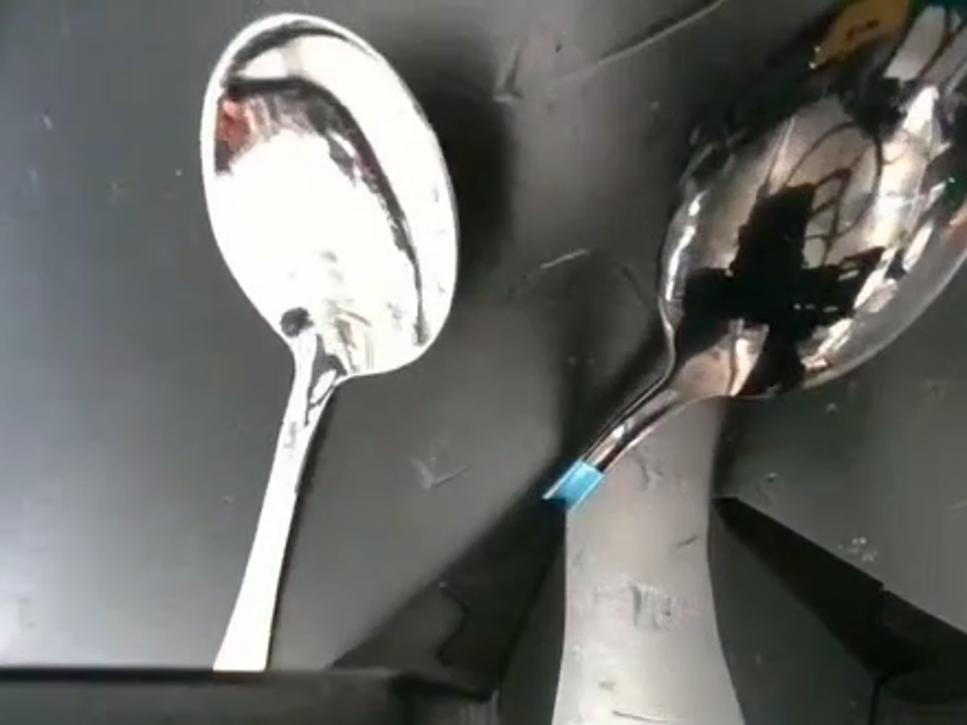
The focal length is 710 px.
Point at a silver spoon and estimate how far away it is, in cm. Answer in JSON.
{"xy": [849, 172], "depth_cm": 8.5}
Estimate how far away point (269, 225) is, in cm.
9.5
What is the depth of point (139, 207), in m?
0.107
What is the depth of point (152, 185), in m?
0.105
